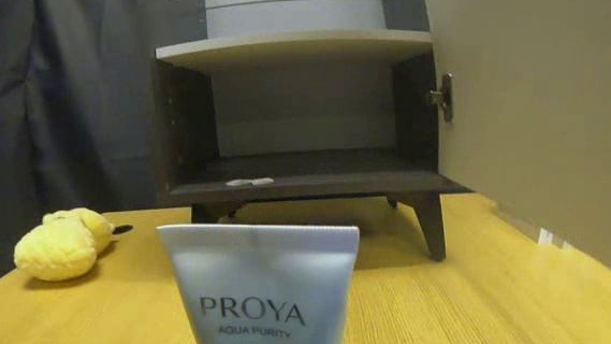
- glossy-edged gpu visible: NO.
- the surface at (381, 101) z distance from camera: 64 centimetres.
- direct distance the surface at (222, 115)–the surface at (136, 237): 32 centimetres.
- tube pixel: (264, 339)
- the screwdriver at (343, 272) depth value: Not in view.
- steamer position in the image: Not in this picture.
